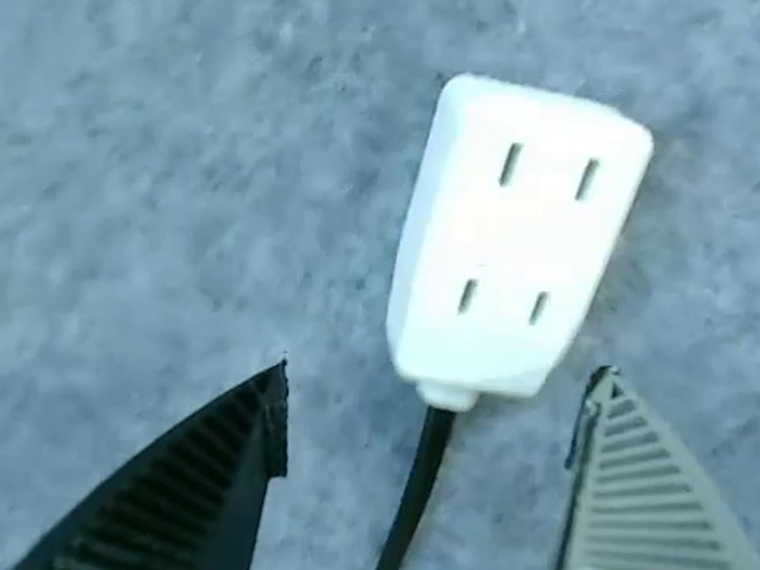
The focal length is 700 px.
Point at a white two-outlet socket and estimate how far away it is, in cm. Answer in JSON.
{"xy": [512, 237], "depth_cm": 11.2}
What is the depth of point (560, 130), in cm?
10.5
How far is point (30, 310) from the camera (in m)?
0.14
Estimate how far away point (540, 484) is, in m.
0.15
